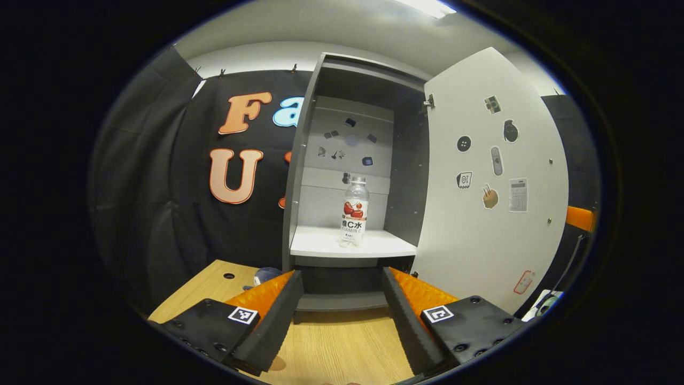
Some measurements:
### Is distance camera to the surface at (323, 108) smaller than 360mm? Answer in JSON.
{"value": false}

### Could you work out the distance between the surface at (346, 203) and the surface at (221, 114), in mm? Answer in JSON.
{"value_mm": 911}

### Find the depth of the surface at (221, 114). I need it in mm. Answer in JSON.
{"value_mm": 688}

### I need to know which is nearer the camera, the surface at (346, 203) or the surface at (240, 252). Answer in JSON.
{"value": "surface at (346, 203)"}

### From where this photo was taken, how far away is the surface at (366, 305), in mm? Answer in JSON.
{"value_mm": 384}

